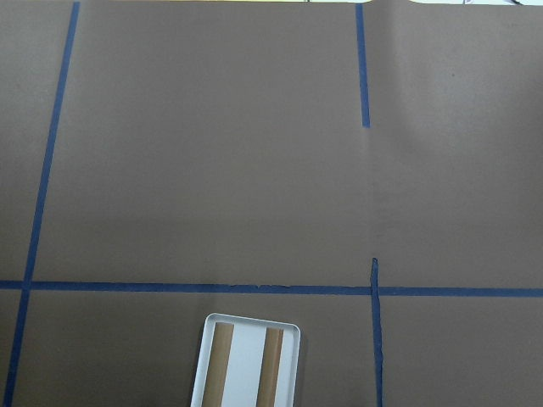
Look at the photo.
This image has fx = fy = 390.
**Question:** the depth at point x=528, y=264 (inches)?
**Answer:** 18.0

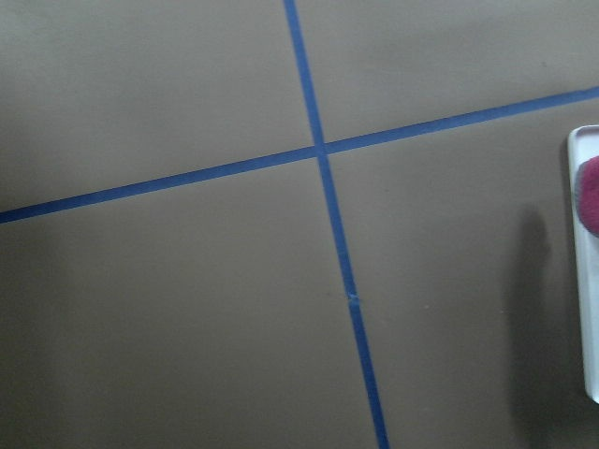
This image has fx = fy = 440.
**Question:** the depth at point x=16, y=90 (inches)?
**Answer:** 15.5

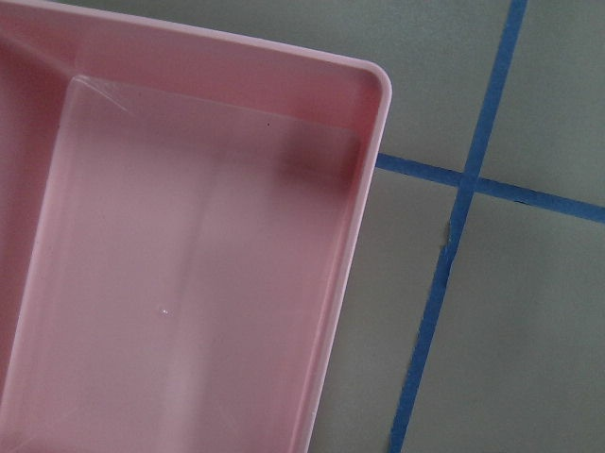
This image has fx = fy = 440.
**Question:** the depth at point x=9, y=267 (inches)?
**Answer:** 12.3

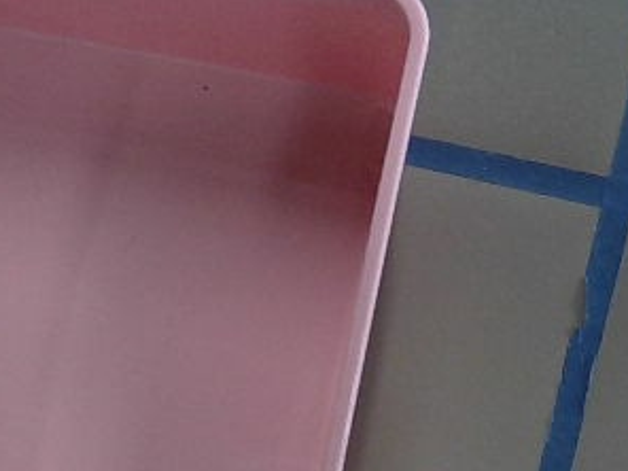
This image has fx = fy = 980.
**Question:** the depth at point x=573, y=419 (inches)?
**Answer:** 12.4

